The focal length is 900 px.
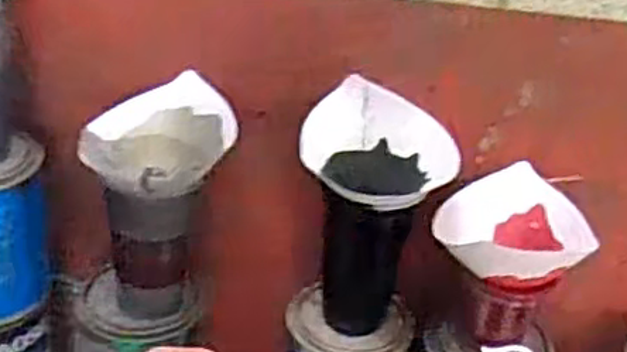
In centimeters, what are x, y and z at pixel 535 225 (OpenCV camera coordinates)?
(17.6, 3.9, 70.8)

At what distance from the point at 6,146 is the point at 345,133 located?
25.5 centimetres

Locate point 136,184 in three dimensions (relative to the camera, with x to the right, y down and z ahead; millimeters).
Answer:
(-126, 6, 642)

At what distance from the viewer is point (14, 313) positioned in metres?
0.73

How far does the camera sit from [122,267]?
72.0 cm

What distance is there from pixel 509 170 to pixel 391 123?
0.11m

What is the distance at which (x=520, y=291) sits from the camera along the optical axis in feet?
2.21

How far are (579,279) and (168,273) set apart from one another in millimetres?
359

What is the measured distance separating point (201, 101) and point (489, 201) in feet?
0.80

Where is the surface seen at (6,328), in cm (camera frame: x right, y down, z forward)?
(-24.7, 12.3, 72.9)

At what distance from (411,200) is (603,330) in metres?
0.25

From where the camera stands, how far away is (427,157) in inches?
27.54

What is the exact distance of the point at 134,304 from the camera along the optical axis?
0.74 metres

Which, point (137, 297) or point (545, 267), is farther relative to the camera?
point (137, 297)

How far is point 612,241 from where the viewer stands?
77.8 centimetres

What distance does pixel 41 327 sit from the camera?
755 millimetres

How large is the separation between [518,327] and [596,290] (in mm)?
126

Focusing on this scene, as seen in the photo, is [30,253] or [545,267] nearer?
[545,267]

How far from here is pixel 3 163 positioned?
68.0 cm

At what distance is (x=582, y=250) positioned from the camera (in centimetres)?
66.5
